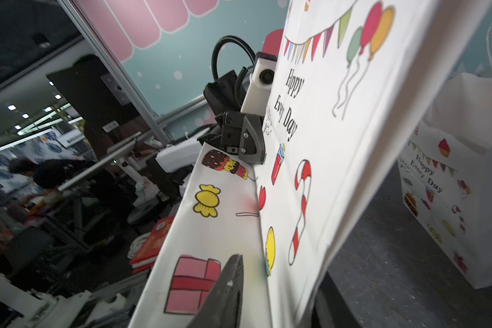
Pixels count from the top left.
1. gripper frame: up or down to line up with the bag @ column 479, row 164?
down
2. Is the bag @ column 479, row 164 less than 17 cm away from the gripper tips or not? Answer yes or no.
no
